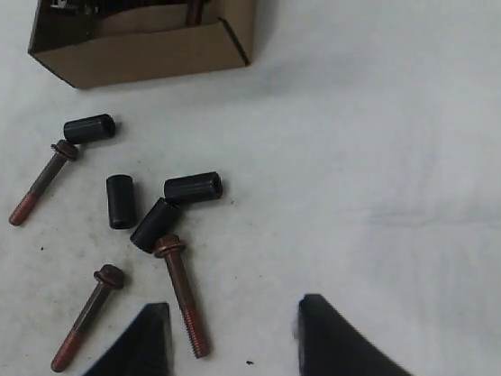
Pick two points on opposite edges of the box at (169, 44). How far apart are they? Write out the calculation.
Physical size ≈ 14.5 cm
Edges: (30, 44), (252, 44)
Size in the image = 252 − 30 = 222 px
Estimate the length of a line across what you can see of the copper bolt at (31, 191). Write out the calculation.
Physical size ≈ 6.9 cm
Edges: (10, 217), (71, 144)
Size in the image = √((71 − 10)² + (217 − 144)²) = 95 px
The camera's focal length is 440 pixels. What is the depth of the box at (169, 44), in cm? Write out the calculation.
Depth = focal length × physical size / size in the image = 440 × 14.5 / 222 = 28.7 cm
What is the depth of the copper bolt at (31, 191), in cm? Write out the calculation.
Depth = focal length × physical size / size in the image = 440 × 6.9 / 95 = 32.0 cm
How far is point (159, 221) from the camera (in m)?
0.27
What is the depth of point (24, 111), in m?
0.36
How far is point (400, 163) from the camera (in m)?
0.24
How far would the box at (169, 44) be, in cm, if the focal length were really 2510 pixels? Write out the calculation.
Depth = focal length × physical size / size in the image = 2510 × 14.5 / 222 = 163.9 cm
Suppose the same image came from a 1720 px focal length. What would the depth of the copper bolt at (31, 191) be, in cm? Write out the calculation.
Depth = focal length × physical size / size in the image = 1720 × 6.9 / 95 = 124.9 cm
